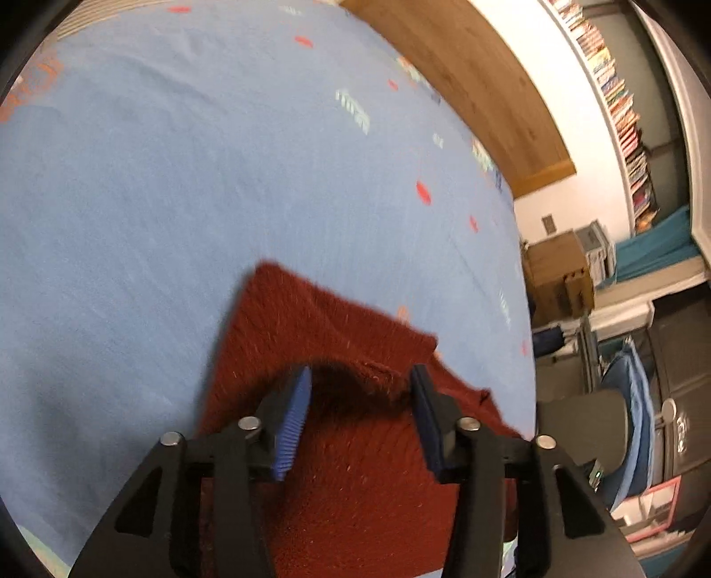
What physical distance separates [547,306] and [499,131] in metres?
1.307

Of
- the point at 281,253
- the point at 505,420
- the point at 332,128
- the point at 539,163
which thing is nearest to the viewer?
the point at 281,253

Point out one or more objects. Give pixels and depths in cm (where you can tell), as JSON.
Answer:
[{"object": "blue patterned bed sheet", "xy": [178, 178], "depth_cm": 19.5}, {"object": "wooden headboard", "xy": [480, 80], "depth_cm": 103.9}, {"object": "dark red knitted garment", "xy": [325, 329]}, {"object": "chair", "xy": [622, 423]}]

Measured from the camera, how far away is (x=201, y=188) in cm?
20.9

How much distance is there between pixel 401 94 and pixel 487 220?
1.665 feet

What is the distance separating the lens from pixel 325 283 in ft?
0.923

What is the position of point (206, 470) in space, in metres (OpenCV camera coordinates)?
(-0.046, 0.053, 0.062)

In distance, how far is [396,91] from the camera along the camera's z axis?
2.156 ft

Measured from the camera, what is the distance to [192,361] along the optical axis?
17.5 centimetres

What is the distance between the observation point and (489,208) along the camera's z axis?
3.032 ft

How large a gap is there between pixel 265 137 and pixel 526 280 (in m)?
1.882

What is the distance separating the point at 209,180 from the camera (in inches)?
8.51

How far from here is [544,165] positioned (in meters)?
1.302

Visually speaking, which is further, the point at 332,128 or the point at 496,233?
the point at 496,233

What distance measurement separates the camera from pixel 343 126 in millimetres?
390

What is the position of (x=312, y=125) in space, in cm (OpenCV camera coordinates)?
(-6.5, -24.8, 33.7)

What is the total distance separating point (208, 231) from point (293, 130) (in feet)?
0.648

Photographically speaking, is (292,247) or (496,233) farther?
(496,233)
